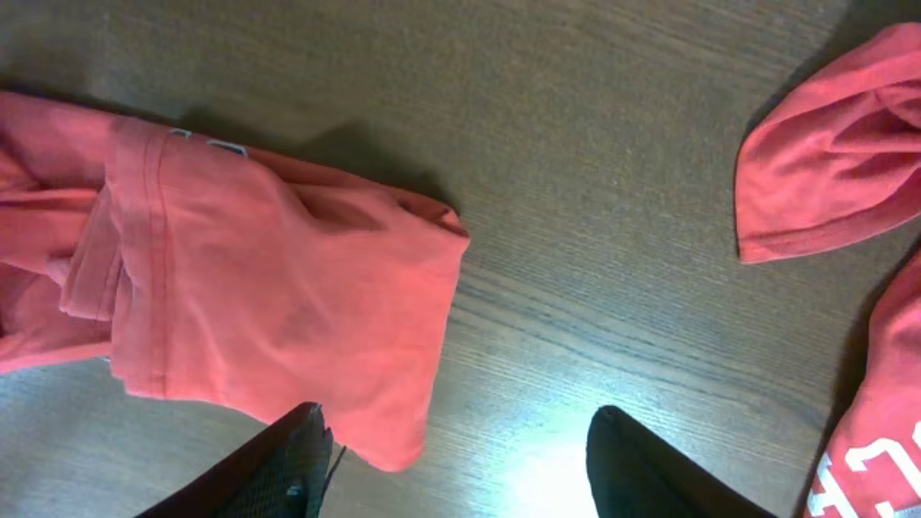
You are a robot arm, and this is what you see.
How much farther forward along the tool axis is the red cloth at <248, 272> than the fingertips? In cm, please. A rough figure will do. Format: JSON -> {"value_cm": 15}
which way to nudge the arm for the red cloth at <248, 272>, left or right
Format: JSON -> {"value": "left"}
